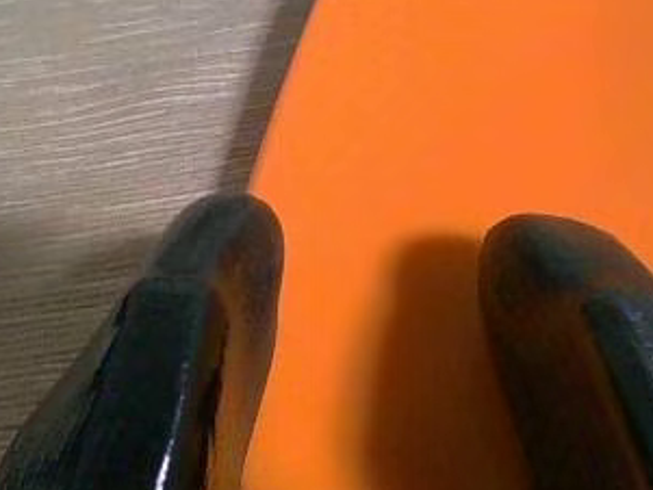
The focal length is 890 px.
Question: Can you tell me whether the spot at (79,61) or the spot at (304,402) is closer to the camera?
Answer: spot at (304,402)

Question: Would the spot at (608,287) be more than 160 mm from the camera in this shot?
Answer: no

Question: Give an estimate of the distance between the spot at (304,402) and the spot at (608,287). (in mm) Digits only.
Answer: 37

Question: So how far is the spot at (649,16) from the spot at (521,330) in mm? Digits only.
Answer: 63

Question: How far apart are the spot at (79,61) and the spot at (480,254) in real space, point to point in mm? Digits only.
Answer: 99

Question: What is the distance between the camera and the spot at (649,16) in mm? Digits only.
Answer: 125

Question: which is deeper the spot at (615,9) or the spot at (480,254)
Answer: spot at (615,9)

Question: What's the camera's distance to the spot at (521,330) in mm? Digits only.
Answer: 87

